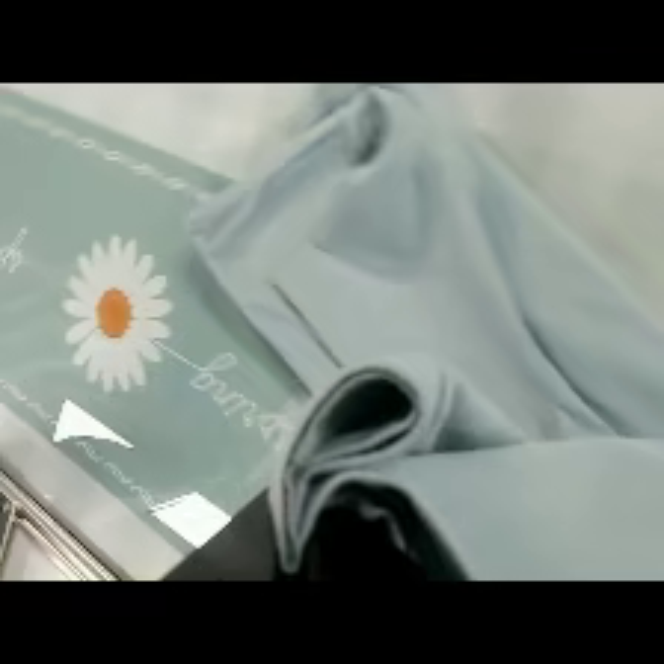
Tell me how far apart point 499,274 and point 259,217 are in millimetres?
161

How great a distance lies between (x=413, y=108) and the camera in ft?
1.29

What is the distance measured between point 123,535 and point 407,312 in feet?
0.99

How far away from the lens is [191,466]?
50.4cm

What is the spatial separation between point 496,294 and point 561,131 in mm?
89

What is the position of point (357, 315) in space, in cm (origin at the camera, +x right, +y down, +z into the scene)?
(4.2, -3.3, 41.5)

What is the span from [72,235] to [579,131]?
1.280 ft

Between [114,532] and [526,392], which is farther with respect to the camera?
[114,532]

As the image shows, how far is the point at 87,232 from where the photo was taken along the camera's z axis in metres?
0.55

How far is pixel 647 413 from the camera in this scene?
341 millimetres

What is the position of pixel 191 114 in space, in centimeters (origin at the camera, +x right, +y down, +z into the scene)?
(-7.0, -18.3, 48.8)

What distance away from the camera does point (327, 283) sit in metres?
0.43

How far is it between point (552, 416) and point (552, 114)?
0.521 ft

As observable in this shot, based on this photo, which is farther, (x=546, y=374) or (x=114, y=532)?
(x=114, y=532)

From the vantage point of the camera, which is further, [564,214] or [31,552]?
[31,552]

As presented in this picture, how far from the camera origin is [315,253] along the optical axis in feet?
1.42

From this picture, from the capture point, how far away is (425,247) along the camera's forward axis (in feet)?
1.31

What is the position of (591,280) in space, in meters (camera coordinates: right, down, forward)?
(0.156, -0.046, 0.351)

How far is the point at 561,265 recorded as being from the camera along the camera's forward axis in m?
0.36

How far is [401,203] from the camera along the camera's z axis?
1.318 ft

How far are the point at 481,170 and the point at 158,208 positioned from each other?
0.800 feet
